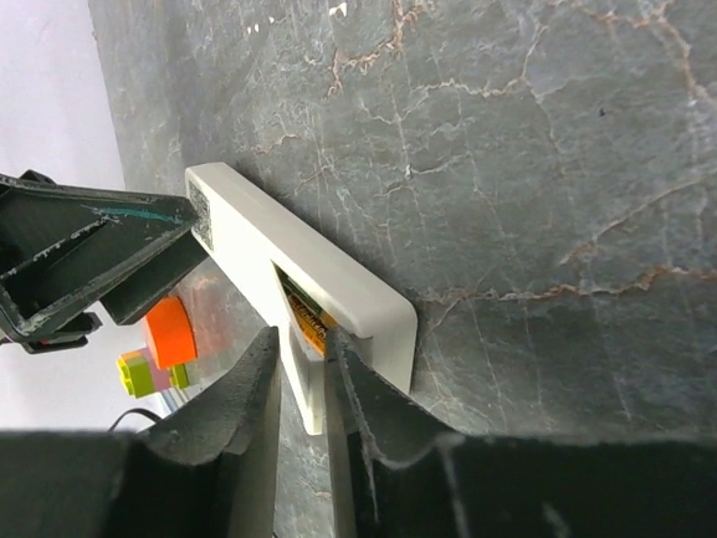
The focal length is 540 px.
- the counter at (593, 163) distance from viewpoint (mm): 96
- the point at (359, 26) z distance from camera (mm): 143
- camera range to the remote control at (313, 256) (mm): 171
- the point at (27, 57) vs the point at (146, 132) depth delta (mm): 129
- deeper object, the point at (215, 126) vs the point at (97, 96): point at (97, 96)
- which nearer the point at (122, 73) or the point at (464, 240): point at (464, 240)
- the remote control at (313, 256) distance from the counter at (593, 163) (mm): 94
